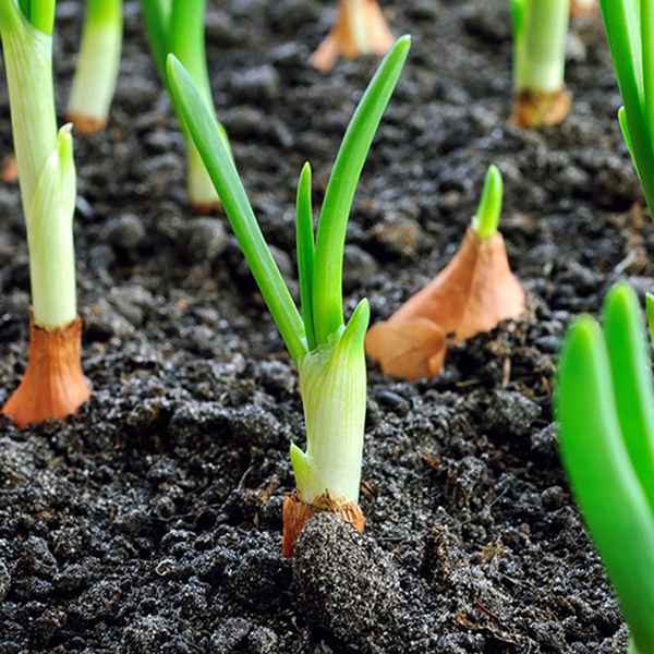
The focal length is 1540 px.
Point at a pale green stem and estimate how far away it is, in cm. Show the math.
Pixel: (332, 413)
Endpoints: (311, 503), (363, 300)
Apparent span = √((363 − 311)² + (503 − 300)²) = 210 px
Actual span ≈ 4.5 cm
Depth = focal length × actual span ÷ apparent span = 1540 × 4.5 ÷ 210 = 33.0 cm
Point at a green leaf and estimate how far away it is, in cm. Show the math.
Pixel: (346, 193)
Endpoints: (317, 341), (400, 38)
Apparent span = √((400 − 317)² + (341 − 38)²) = 314 px
Actual span ≈ 6.5 cm
Depth = focal length × actual span ÷ apparent span = 1540 × 6.5 ÷ 314 = 31.9 cm
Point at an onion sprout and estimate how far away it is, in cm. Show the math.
Pixel: (321, 285)
Endpoints: (172, 58), (342, 503)
Apparent span = √((342 − 172)² + (503 − 58)²) = 476 px
Actual span ≈ 10.1 cm
Depth = focal length × actual span ÷ apparent span = 1540 × 10.1 ÷ 476 = 32.7 cm
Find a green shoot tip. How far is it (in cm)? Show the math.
Pixel: (489, 205)
Endpoints: (482, 239), (496, 166)
Apparent span = √((496 − 482)² + (239 − 166)²) = 74 px
Actual span ≈ 2.0 cm
Depth = focal length × actual span ÷ apparent span = 1540 × 2.0 ÷ 74 = 41.6 cm
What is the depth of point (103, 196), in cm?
52.9
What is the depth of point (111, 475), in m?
0.381
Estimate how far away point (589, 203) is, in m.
0.498
